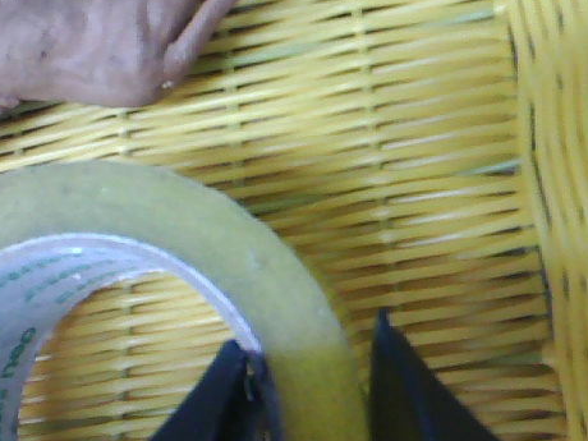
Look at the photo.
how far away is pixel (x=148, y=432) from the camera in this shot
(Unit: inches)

Looks like 6.6 inches.

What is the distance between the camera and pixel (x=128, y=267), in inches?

Depth: 6.3 inches.

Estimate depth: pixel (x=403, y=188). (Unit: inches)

That's 6.4 inches.

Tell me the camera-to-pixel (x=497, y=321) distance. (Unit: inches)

Its depth is about 6.1 inches.

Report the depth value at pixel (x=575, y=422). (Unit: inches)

It's about 5.7 inches away.

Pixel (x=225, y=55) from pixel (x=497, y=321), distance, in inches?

Around 4.1 inches, point to point.

